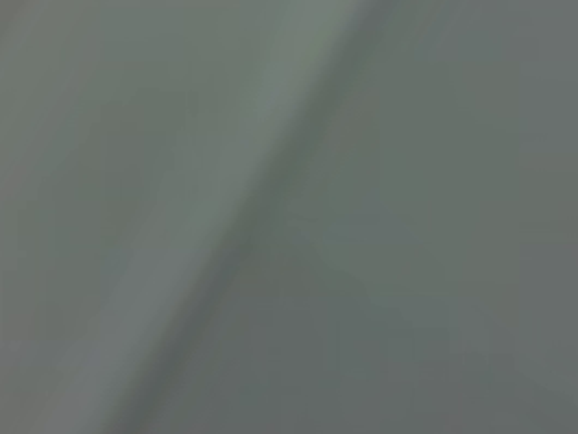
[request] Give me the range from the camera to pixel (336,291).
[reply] ~80.9 centimetres
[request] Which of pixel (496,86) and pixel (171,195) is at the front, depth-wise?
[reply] pixel (171,195)
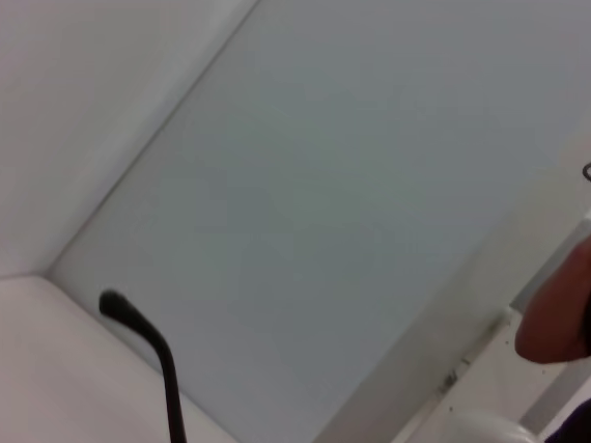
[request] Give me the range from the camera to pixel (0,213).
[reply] ~56.6 centimetres
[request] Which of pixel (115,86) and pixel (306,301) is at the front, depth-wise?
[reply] pixel (115,86)
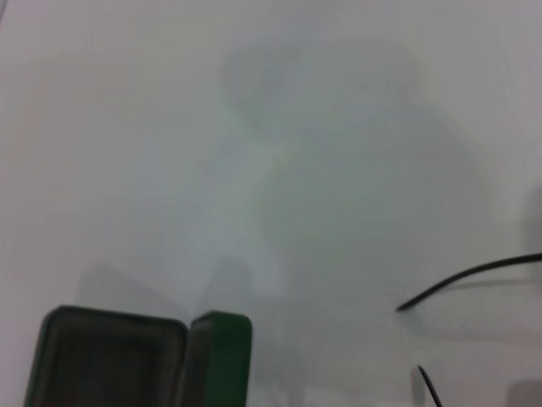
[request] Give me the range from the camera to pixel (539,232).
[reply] ~23.0 centimetres
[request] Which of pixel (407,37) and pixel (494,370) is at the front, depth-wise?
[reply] pixel (494,370)
